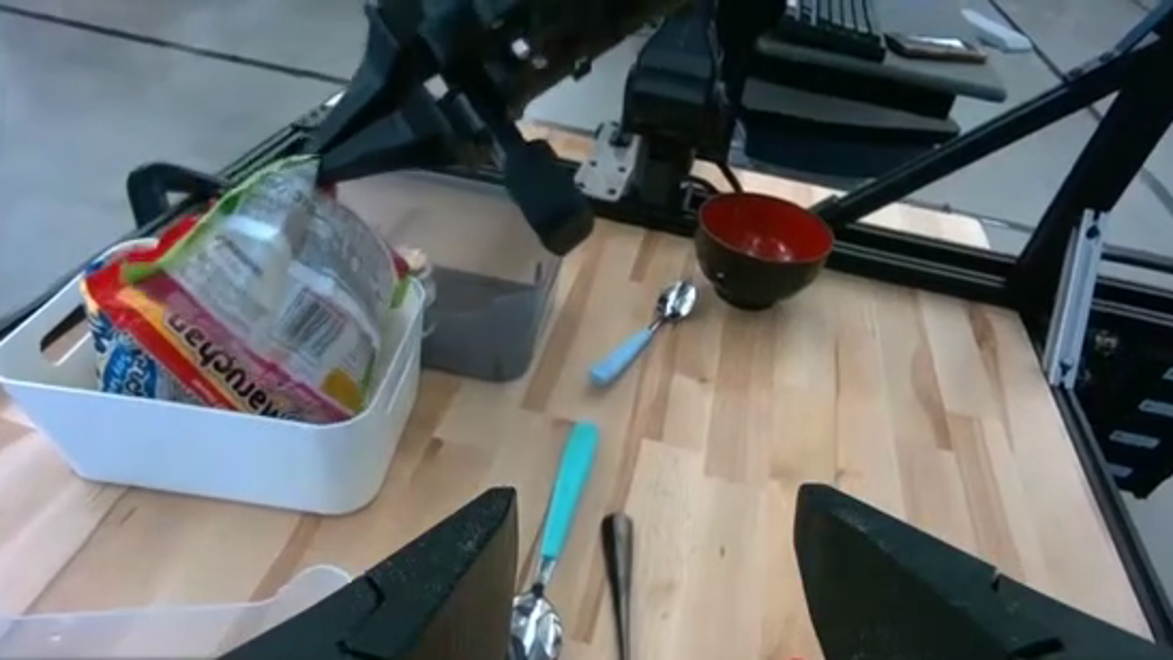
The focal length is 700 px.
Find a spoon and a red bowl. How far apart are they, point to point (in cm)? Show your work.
Spoon: pixel (680, 292), depth ≈ 58.6 cm
Red bowl: pixel (743, 266), depth ≈ 55.0 cm
Gap in the image plane ≈ 4.7 cm
Depth gap = 58.6 − 55.0 = 3.6 cm
Distance = √(gap in the image plane² + depth gap²) = √(4.7² + 3.6²) = 5.9 cm
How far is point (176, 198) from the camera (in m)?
0.598
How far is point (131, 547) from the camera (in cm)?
36.8
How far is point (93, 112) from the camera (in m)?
2.629
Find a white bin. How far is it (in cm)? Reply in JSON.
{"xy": [179, 448], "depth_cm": 36.0}
